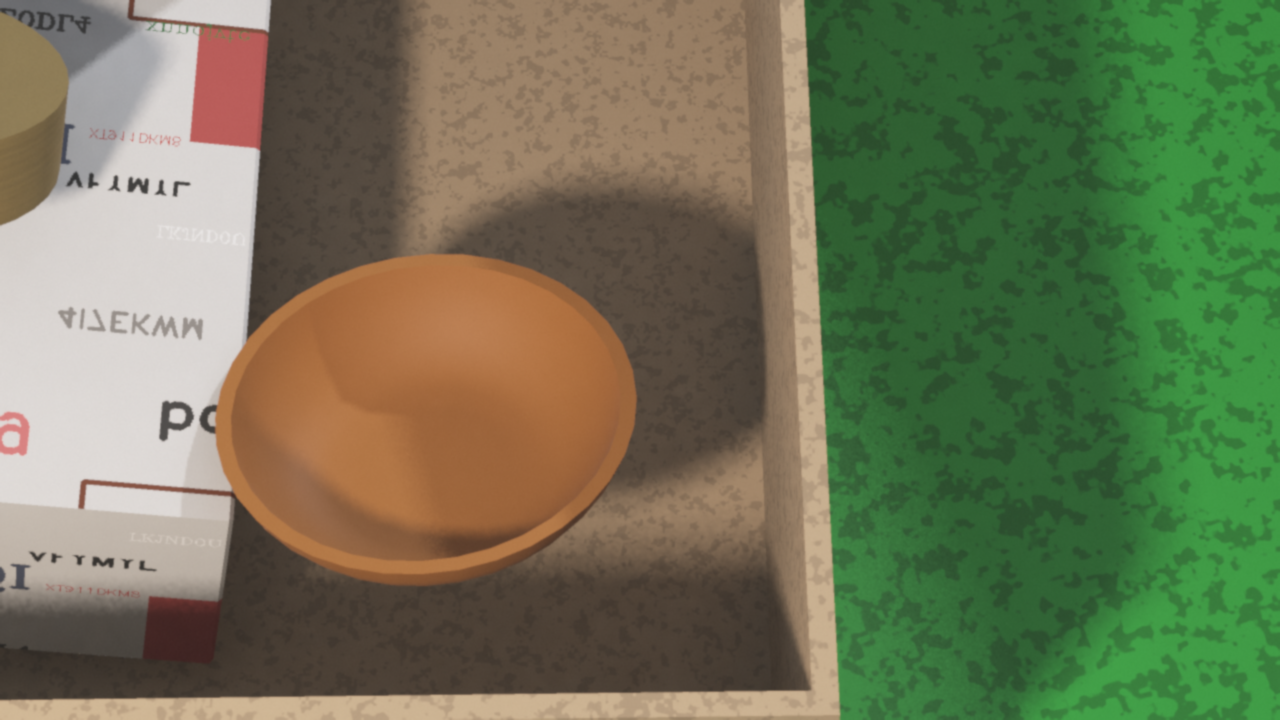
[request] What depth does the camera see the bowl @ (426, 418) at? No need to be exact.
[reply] 667 millimetres
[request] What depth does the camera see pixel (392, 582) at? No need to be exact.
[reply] 625 millimetres
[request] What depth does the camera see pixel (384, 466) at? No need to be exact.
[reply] 659 millimetres
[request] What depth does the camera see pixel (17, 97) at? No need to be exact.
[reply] 643 millimetres
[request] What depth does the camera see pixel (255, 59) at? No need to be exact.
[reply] 699 millimetres
